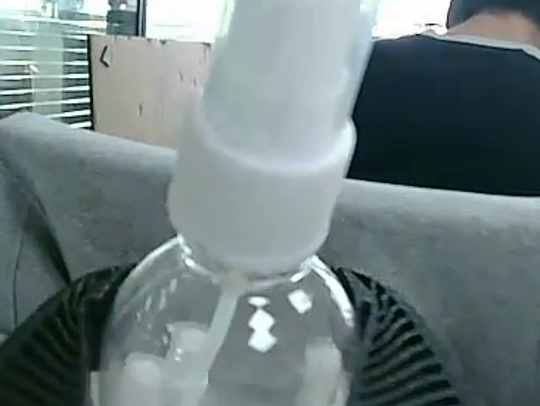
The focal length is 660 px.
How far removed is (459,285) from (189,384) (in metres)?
0.341

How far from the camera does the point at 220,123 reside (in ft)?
0.290

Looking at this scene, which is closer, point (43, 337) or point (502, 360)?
point (43, 337)

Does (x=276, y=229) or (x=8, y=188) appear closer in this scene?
(x=276, y=229)

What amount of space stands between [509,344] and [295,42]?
1.285 feet

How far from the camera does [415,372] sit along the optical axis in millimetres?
95

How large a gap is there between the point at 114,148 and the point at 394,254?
0.654 ft

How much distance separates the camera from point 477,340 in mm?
431

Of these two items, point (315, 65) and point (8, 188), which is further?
point (8, 188)

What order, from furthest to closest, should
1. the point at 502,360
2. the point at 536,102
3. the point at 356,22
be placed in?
the point at 536,102
the point at 502,360
the point at 356,22

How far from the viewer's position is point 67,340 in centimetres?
10.2

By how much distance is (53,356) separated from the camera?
98 millimetres

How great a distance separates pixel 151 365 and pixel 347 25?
0.059m

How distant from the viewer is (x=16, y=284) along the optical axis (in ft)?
1.760

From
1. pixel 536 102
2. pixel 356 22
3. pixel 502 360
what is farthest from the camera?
pixel 536 102

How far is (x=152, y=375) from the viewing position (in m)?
0.105

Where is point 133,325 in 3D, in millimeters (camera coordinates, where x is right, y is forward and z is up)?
(-22, 106, -20)

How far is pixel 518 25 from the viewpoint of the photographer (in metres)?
0.823

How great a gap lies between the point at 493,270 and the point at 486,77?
377 millimetres

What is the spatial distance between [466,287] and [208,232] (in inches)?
13.79

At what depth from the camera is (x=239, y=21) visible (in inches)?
3.21

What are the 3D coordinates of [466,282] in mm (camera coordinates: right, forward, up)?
(120, 416, -48)

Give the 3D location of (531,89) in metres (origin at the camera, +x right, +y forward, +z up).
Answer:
(0.276, 0.715, 0.120)
